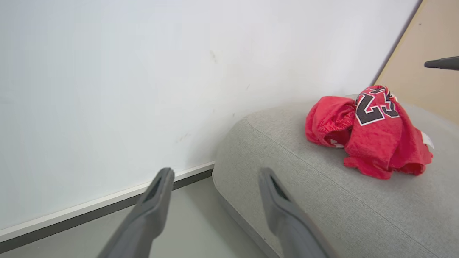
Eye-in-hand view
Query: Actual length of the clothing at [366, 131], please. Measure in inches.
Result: Measured along its longest side, the clothing at [366, 131] is about 8.7 in.
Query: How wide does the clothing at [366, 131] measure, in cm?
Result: The physical width of the clothing at [366, 131] comes out to 15.2 cm.
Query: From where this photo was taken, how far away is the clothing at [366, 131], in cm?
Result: The distance between the lens and the clothing at [366, 131] is 36.1 cm.
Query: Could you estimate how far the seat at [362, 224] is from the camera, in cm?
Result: From the viewpoint of this photo, the seat at [362, 224] is 33.5 cm away.
